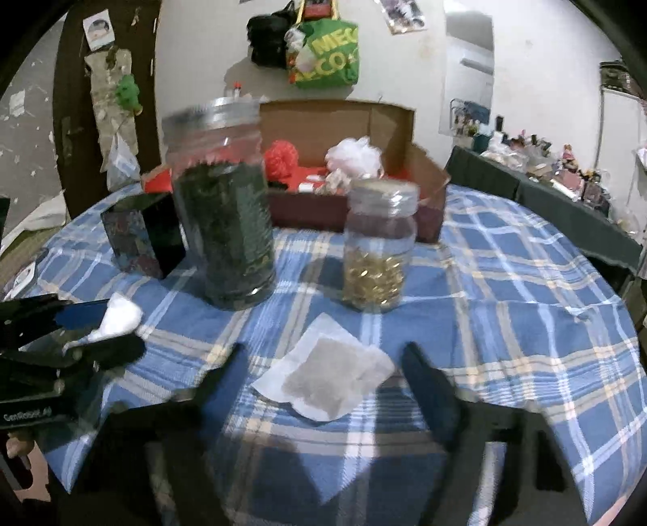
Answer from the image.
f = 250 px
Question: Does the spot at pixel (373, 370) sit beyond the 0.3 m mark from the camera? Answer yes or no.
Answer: No

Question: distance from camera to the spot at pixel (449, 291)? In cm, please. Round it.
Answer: 17 cm

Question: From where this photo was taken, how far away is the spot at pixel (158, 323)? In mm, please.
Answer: 145 mm

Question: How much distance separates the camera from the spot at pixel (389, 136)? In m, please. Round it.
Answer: 0.39 m

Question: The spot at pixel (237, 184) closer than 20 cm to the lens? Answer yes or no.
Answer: Yes

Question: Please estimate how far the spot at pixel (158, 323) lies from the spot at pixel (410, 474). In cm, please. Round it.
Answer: 18 cm

